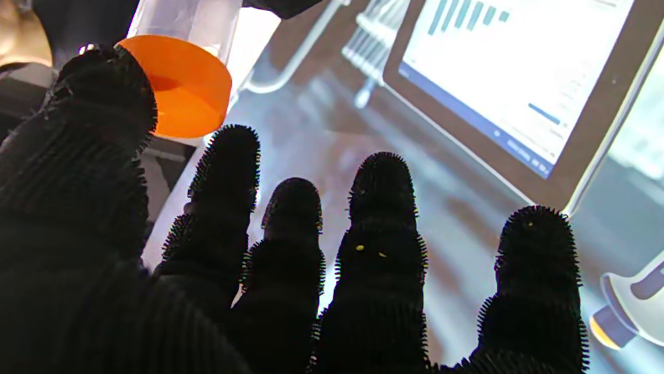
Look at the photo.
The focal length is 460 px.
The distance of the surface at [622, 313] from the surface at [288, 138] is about 62.7 cm.
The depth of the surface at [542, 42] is 67.4 cm.
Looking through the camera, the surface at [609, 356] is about 55.3 cm away.
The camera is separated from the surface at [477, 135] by 70.7 cm.
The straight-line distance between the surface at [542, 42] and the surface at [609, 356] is 39.7 cm.
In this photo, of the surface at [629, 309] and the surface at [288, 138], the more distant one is the surface at [288, 138].
